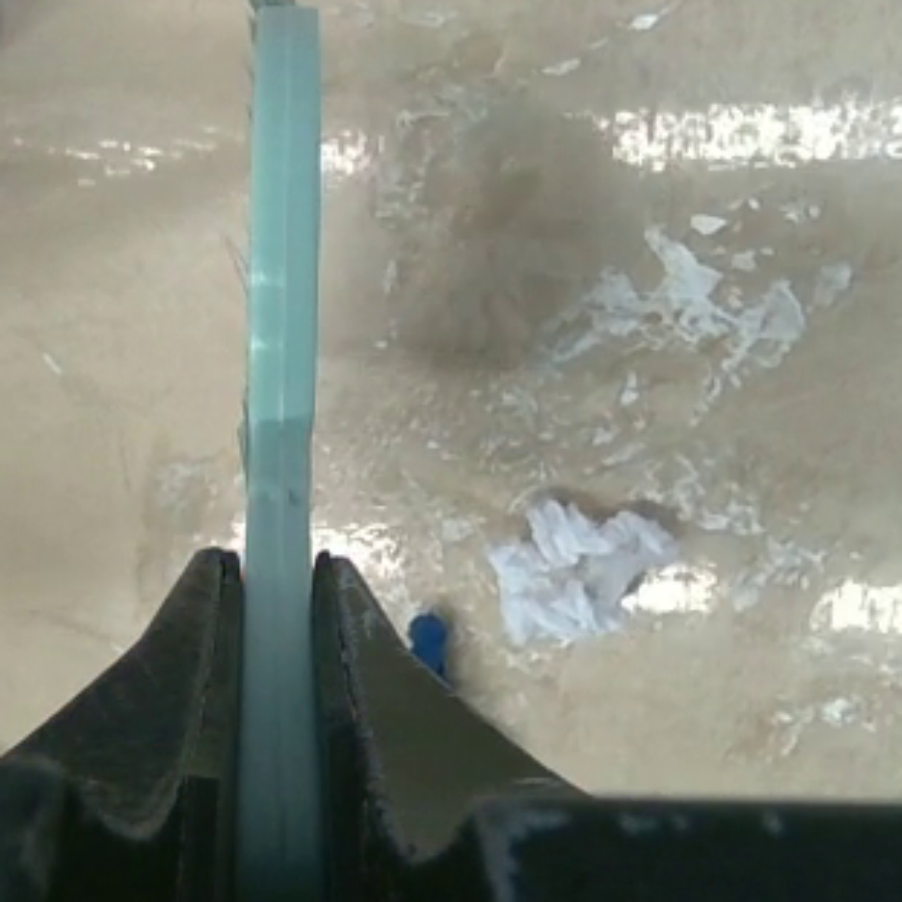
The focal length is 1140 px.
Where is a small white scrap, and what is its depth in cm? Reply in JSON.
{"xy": [568, 576], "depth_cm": 31.7}
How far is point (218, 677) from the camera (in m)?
0.10
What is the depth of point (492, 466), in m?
0.32
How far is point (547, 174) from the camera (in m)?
0.30
